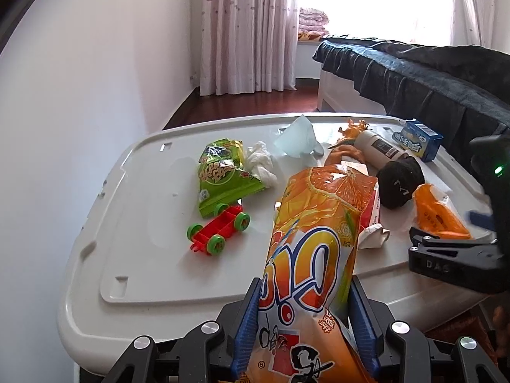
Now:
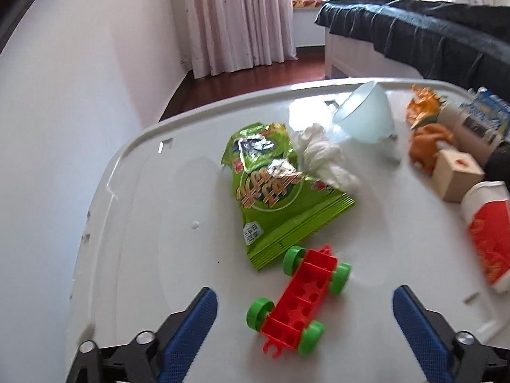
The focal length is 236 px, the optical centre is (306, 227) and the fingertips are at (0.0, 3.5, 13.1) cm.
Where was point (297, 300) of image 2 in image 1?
[216, 230]
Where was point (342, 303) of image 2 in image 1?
[243, 237]
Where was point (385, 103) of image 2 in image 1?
[305, 130]
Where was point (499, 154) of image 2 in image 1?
[390, 163]
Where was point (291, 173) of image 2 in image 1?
[230, 166]
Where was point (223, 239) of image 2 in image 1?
[189, 202]
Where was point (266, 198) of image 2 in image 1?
[213, 177]
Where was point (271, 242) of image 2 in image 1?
[212, 202]
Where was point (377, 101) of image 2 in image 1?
[298, 128]
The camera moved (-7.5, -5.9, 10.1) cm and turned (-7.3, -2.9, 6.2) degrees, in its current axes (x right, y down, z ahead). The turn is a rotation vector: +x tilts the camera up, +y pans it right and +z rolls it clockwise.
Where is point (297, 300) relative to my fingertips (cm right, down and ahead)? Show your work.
Same point in image 1: (216, 230)
Lens distortion: small
Without the rotation = (216, 230) rotated by (7.3, 2.9, -6.2) degrees = (228, 209)
Shift in y = 209 - 300 = -91 px
Pixels from centre = 209 - 227 = -18 px
Depth = (focal length * move down - pixels from centre * move ahead) / shift = (236 * (-5.9) - (-18) * 10.1) / (-91) = (-1392.4 - (-181.8)) / (-91) = -1210.6 / (-91) = 13.3 cm
Right of the camera = (x - centre x) * depth / focal length = (297 - 306) * 13.3 / 236 = -0.5 cm
Down from the camera = (y - centre y) * depth / focal length = (300 - 227) * 13.3 / 236 = 4.1 cm
From the fingertips = (right, down, depth) - fingertips = (-0.5, 4.1, 13.3) - (0.0, 3.5, 13.1) = (-0.5, 0.6, 0.2) cm
Between the fingers? yes
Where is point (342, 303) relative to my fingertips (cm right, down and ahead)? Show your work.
Same point in image 1: (243, 237)
Lens distortion: small
Without the rotation = (243, 237) rotated by (7.3, 2.9, -6.2) degrees = (255, 213)
Shift in y = 213 - 303 = -90 px
Pixels from centre = 213 - 227 = -14 px
Depth = (focal length * move down - pixels from centre * move ahead) / shift = (236 * (-5.9) - (-14) * 10.1) / (-90) = (-1392.4 - (-141.4)) / (-90) = -1251 / (-90) = 13.9 cm
Right of the camera ≈ 2.2 cm
Down from the camera ≈ 4.7 cm
From the fingertips = (right, down, depth) - fingertips = (2.2, 4.7, 13.9) - (0.0, 3.5, 13.1) = (2.2, 1.2, 0.8) cm
Between the fingers? maybe
